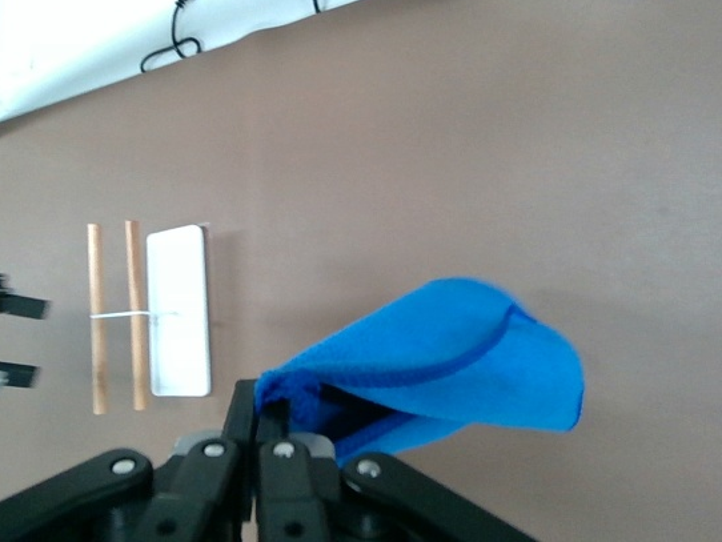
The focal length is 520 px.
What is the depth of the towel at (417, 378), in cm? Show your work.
Actual size ≈ 5.0 cm
Edge pixels: (405, 295), (427, 443)
Apparent size = √((427 − 405)² + (443 − 295)²) = 150 px
Depth = focal length × actual size ÷ apparent size = 520 × 5.0 ÷ 150 = 17.3 cm
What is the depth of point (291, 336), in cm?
65.8
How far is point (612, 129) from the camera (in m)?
0.495
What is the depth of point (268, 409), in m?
0.140
